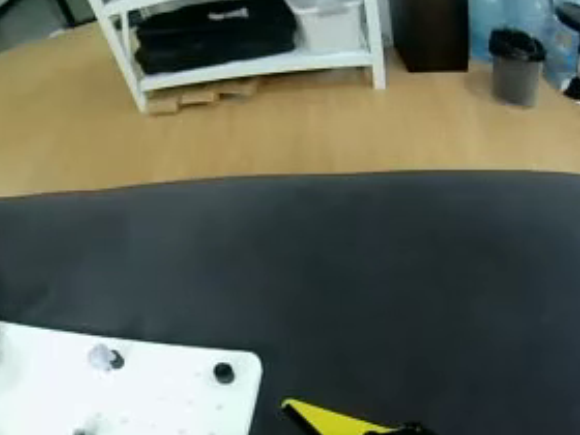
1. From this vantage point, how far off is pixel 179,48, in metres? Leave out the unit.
1.891
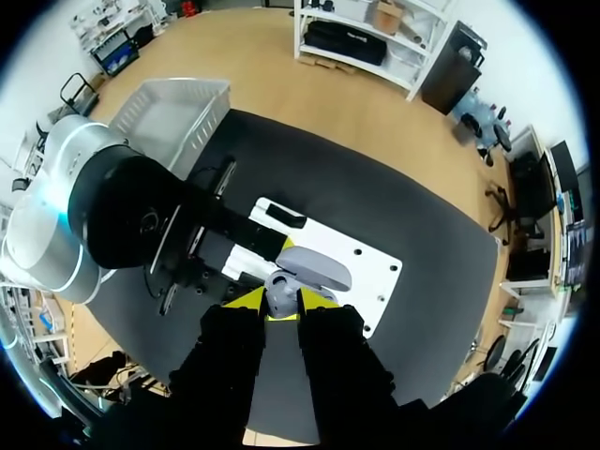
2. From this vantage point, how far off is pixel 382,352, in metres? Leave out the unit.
0.292
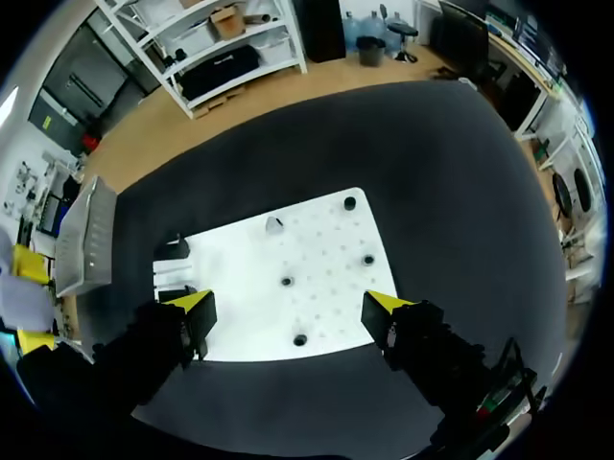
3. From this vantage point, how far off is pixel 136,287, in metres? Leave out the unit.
0.250
